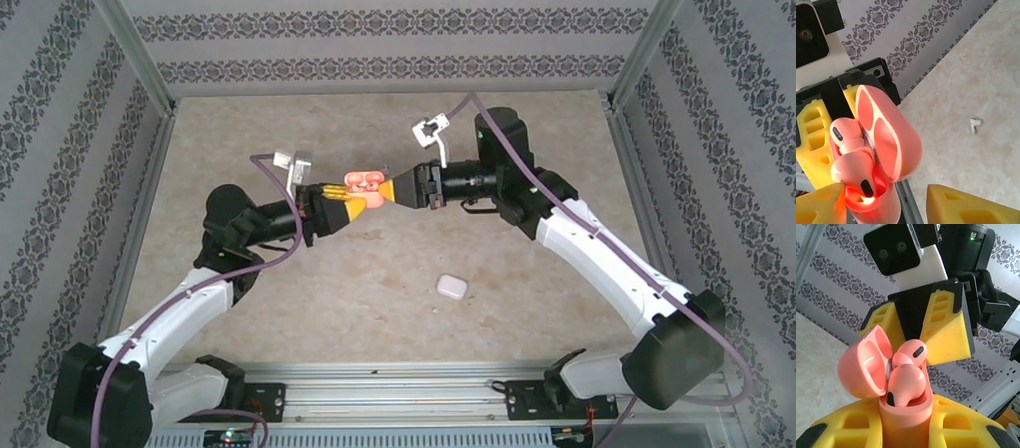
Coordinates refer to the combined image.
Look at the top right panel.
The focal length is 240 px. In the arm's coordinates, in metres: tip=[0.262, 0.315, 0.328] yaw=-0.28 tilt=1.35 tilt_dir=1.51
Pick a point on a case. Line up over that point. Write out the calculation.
Case: at (893, 134)
Where the gripper would land: (889, 195)
Error right in the image ≈ 0.017 m
Error up in the image ≈ 0.012 m
Image right, in the arm's axes = (cos(yaw), sin(yaw)) = (cos(-0.28), sin(-0.28)) = (0.961, -0.276)
Image up, in the arm's axes = (-sin(yaw), cos(yaw)) = (0.276, 0.961)
Move = error right · image right + error up · image up = 0.017 · (0.961, -0.276) + 0.012 · (0.276, 0.961) = (0.020, 0.007) m
Target = tip + move = (0.262, 0.315) + (0.020, 0.007) = (0.282, 0.322) m
Distance to move = √(0.020² + 0.007²) = 0.021 m
Already lined up (within 0.02 m)? 0.021 ≥ 0.02, so no
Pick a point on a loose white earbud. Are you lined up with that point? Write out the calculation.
Loose white earbud: at (974, 123)
Where the gripper would land: (889, 195)
Error right in the image ≈ -0.062 m, ignoring height (the point only appears right of the landing spot because of the viewpoint)
Error up in the image ≈ 0.274 m
Image right, in the arm's axes = (cos(yaw), sin(yaw)) = (cos(-0.28), sin(-0.28)) = (0.961, -0.276)
Image up, in the arm's axes = (-sin(yaw), cos(yaw)) = (0.276, 0.961)
Move = error right · image right + error up · image up = -0.062 · (0.961, -0.276) + 0.274 · (0.276, 0.961) = (0.016, 0.280) m
Target = tip + move = (0.262, 0.315) + (0.016, 0.280) = (0.278, 0.595) m
Distance to move = √(0.016² + 0.280²) = 0.280 m
Lined up (within 0.02 m)? 0.280 ≥ 0.02, so no
